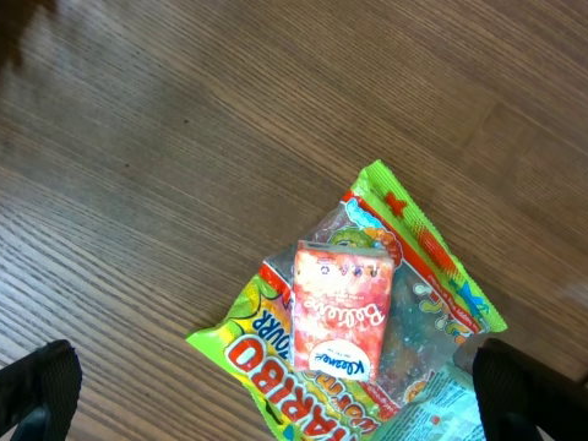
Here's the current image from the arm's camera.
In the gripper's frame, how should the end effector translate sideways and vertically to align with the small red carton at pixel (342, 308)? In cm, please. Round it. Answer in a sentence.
Go 3 centimetres right and 6 centimetres down.

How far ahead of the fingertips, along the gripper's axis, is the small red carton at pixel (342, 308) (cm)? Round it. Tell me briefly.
10 centimetres forward.

